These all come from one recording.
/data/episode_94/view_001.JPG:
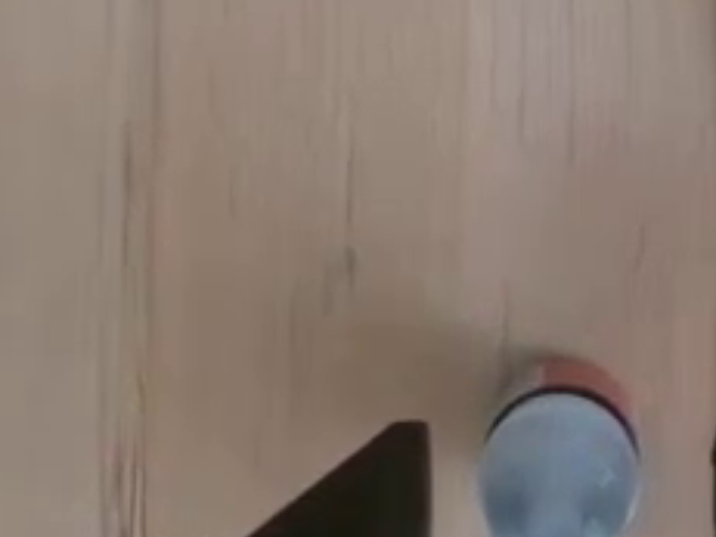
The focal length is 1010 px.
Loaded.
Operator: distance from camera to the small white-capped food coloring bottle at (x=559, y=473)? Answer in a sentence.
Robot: The depth is 10.2 cm.
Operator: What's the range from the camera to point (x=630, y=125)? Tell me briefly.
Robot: 13.5 cm from the camera.
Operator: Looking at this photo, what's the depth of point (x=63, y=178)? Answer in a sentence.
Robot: It's roughly 15.3 cm from the lens.
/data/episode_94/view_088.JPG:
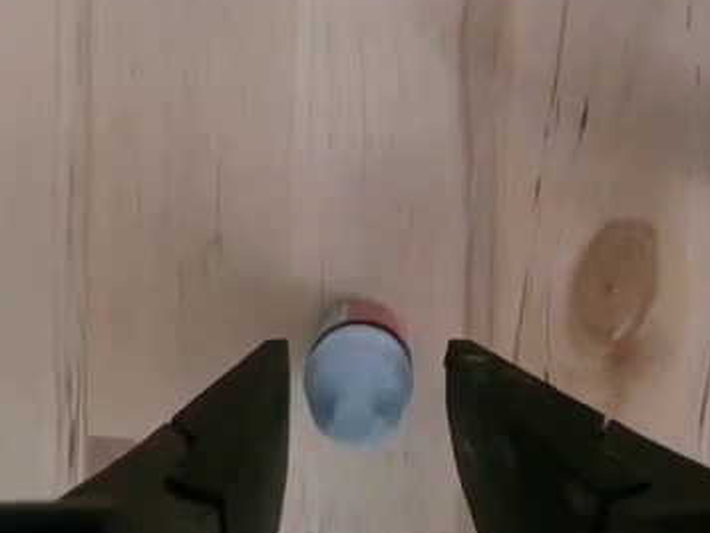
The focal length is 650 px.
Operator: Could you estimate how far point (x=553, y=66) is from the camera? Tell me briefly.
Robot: Depth: 13.1 cm.
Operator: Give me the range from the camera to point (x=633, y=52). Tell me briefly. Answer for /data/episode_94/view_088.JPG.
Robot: 13.0 cm from the camera.
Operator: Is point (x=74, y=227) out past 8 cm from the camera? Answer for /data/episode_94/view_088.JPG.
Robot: Yes
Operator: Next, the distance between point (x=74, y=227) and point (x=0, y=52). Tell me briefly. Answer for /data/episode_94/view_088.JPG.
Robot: Approximately 4.2 cm.
